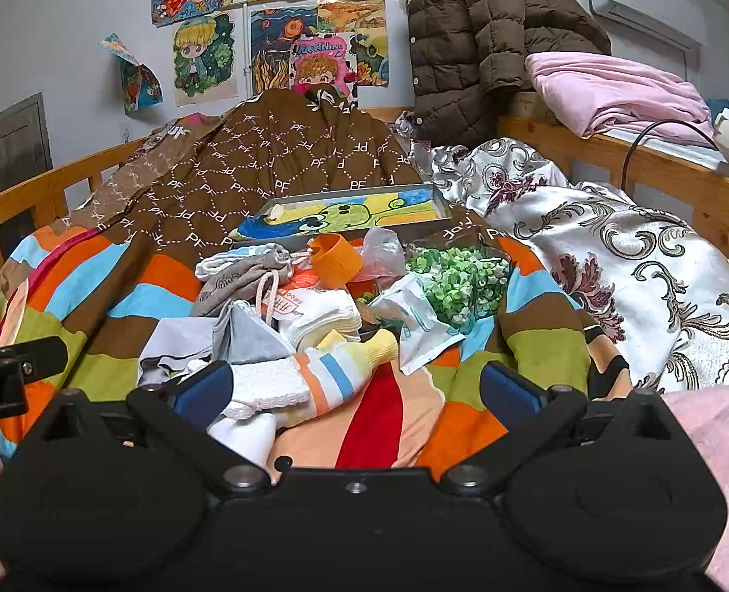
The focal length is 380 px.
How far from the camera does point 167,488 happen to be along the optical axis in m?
0.05

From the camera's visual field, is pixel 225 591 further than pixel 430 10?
No

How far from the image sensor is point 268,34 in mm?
1155

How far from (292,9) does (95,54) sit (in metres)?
0.84

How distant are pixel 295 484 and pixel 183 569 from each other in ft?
0.08

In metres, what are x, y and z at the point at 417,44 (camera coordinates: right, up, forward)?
(0.153, 0.735, 0.924)

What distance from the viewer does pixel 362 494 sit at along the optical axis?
0.185 ft

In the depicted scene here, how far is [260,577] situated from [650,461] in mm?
71

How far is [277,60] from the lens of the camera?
3.963ft

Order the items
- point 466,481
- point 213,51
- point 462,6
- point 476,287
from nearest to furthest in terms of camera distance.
point 466,481, point 476,287, point 462,6, point 213,51

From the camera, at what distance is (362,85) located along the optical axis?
4.255ft

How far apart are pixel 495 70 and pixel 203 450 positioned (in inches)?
38.42

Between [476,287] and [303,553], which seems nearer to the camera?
[303,553]

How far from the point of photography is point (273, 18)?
1.13 metres

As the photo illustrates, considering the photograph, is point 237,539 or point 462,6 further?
point 462,6

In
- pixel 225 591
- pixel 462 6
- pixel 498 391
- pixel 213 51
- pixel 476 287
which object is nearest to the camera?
pixel 225 591

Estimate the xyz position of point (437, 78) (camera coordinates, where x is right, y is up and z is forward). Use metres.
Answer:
(0.203, 0.611, 0.927)

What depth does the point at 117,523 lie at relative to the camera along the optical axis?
1.63 inches

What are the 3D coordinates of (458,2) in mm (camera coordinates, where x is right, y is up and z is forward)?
(258, 815, 796)

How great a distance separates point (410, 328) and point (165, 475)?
289 millimetres

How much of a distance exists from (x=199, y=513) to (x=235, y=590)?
14 millimetres

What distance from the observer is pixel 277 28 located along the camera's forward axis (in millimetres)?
1149

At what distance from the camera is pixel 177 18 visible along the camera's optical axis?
3.439 feet
